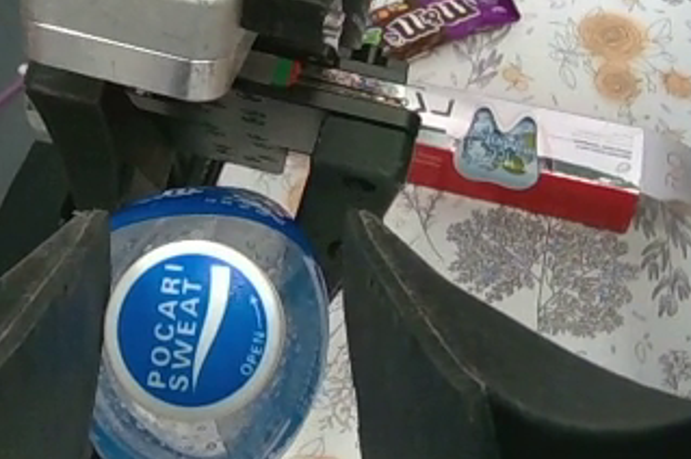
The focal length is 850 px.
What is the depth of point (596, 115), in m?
0.55
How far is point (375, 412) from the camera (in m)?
0.11
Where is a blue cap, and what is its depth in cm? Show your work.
Position in the image: (193, 323)
Edges: (193, 241), (193, 418)
Apparent size = 418 - 241 = 177 px
Real size ≈ 2.8 cm
Depth = focal length * real size / apparent size = 850 * 2.8 / 177 = 13.4 cm
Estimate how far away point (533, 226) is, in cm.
50.8
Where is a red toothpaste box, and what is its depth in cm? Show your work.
Position in the image: (544, 161)
Edges: (539, 213), (560, 114)
Apparent size = sqrt((560 - 539)^2 + (213 - 114)^2) = 101 px
Real size ≈ 6.0 cm
Depth = focal length * real size / apparent size = 850 * 6.0 / 101 = 50.5 cm
